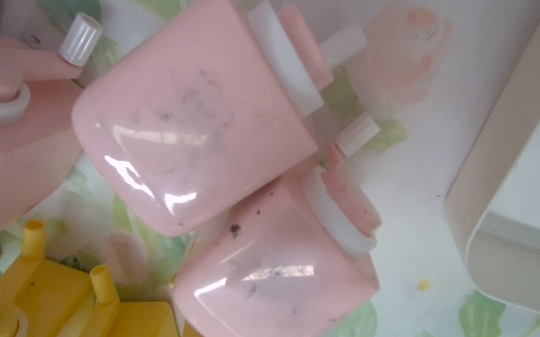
From where this photo was taken, how far away is pixel 488,71? Round it. Tell me briefly. 16 centimetres, roughly.
Is pixel 261,324 nearer than 5 centimetres to the camera or not? Reply YES or NO. NO.
How far is pixel 278,256 to pixel 488,71? Round it. Tell me briefly. They're about 13 centimetres apart.
